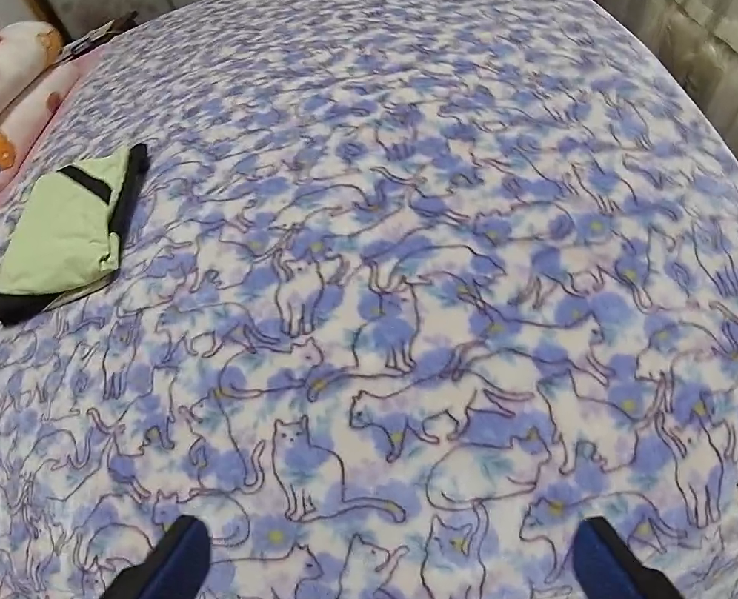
**Please report the distance between the lens and pixel x=529, y=529.
a. 0.536 meters
b. 0.207 meters
c. 0.333 meters**
c

**what depth is pixel x=376, y=96 at
a. 0.666 meters
b. 0.320 meters**
a

**Tell me the depth offset from pixel x=504, y=323 to pixel x=579, y=104.
a. 0.314 meters
b. 0.160 meters
c. 0.082 meters**
b

**I'd like the distance from the camera to pixel x=708, y=202.
a. 0.221 meters
b. 0.473 meters**
b

